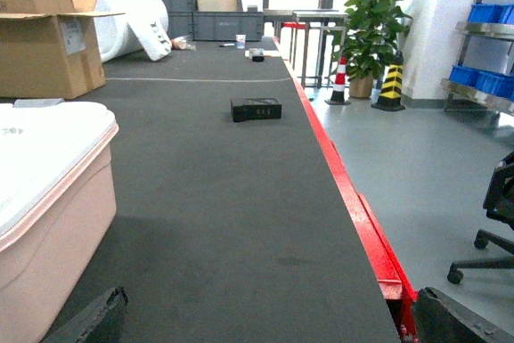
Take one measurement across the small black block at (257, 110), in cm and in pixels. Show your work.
Real span ~ 14.2 cm
Edge pixels: (231, 110), (281, 110)
Span in pixels = 281 - 231 = 50 px
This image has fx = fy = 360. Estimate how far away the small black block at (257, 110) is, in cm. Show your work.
Depth = focal length * real span / span in pixels = 360 * 14.2 / 50 = 102.2 cm
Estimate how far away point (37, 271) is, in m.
0.31
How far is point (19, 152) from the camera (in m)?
0.33
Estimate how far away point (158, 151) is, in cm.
78.5
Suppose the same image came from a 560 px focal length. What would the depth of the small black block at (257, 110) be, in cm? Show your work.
Depth = focal length * real span / span in pixels = 560 * 14.2 / 50 = 159.0 cm
